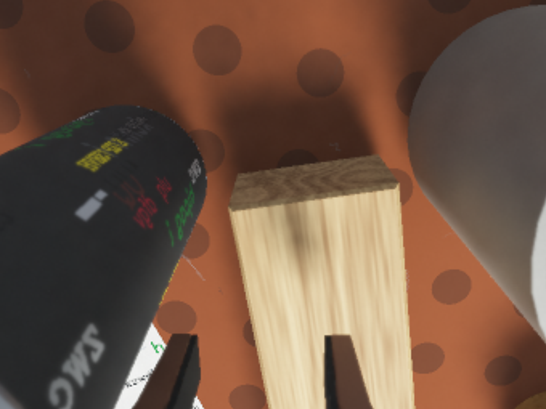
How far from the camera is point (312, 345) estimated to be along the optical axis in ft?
0.54

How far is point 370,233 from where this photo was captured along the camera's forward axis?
0.15 metres

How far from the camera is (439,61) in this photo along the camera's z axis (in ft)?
0.53

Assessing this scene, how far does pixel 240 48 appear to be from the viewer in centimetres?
16.8

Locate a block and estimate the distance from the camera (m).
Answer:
[313, 289], 0.158 m

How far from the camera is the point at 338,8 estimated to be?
0.532 feet

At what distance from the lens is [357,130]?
0.18m

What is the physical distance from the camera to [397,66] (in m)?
0.17

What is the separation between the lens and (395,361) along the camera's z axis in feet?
0.55
